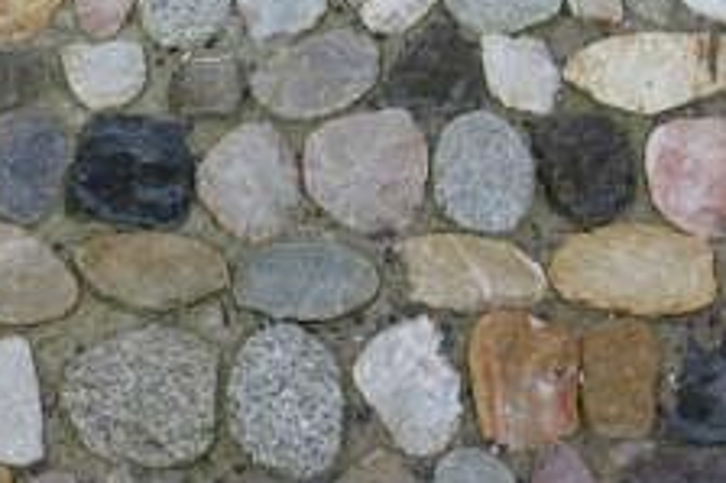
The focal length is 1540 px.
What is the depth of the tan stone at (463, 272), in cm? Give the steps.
Endpoints: (406, 278), (547, 279)
True size ~ 17.4 cm
Size in pixels = sqrt((547 - 406)**2 + (279 - 278)**2) = 141 px
Depth = focal length * true size / size in pixels = 1540 * 17.4 / 141 = 190.0 cm
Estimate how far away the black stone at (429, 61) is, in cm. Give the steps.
Endpoints: (384, 88), (486, 88)
True size ~ 13.9 cm
Size in pixels = 486 - 384 = 102 px
Depth = focal length * true size / size in pixels = 1540 * 13.9 / 102 = 209.9 cm
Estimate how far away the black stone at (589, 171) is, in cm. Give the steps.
Endpoints: (582, 112), (582, 228)
True size ~ 15.1 cm
Size in pixels = 228 - 112 = 116 px
Depth = focal length * true size / size in pixels = 1540 * 15.1 / 116 = 200.5 cm
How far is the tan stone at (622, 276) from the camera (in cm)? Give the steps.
Endpoints: (548, 262), (717, 282)
True size ~ 21.1 cm
Size in pixels = sqrt((717 - 548)**2 + (282 - 262)**2) = 170 px
Depth = focal length * true size / size in pixels = 1540 * 21.1 / 170 = 191.1 cm
